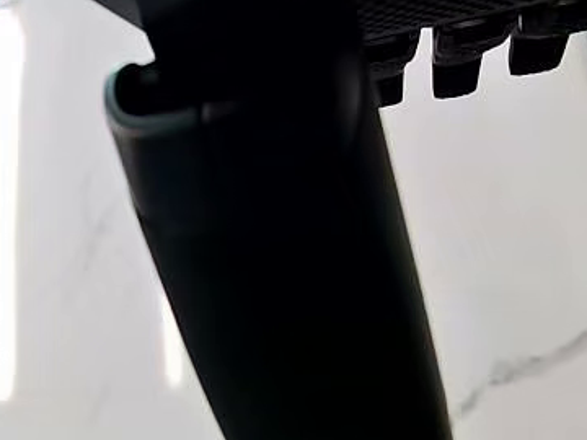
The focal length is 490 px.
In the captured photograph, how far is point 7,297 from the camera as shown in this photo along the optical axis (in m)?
0.55

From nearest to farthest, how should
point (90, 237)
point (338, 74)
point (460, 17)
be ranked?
point (338, 74), point (460, 17), point (90, 237)

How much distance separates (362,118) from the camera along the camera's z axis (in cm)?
5.0

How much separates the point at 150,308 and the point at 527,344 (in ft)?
1.10

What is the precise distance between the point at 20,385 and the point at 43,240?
0.17 meters

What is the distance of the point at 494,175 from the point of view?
1.362 feet

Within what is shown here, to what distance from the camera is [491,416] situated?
370 millimetres

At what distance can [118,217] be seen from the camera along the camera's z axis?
53.6 cm

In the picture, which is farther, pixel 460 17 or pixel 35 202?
pixel 35 202

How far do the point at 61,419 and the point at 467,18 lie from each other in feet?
1.76

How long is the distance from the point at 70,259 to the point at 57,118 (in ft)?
0.64

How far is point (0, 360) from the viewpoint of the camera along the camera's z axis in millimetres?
525

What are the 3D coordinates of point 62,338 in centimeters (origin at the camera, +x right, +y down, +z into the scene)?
(-25.4, 13.0, 51.1)

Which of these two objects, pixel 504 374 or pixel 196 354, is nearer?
pixel 196 354

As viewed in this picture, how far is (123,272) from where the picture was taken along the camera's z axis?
0.52 metres

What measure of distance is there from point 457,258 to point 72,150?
0.45 metres

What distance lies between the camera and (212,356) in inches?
2.14

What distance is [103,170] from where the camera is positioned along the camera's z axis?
0.57 meters

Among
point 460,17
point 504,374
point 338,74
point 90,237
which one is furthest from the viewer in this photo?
point 90,237

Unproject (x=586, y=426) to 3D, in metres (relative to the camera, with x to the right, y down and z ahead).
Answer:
(0.188, 0.134, 0.333)

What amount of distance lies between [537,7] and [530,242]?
0.30 metres

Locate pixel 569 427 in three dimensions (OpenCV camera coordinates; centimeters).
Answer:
(18.1, 13.8, 34.0)

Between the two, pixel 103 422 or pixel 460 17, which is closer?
pixel 460 17
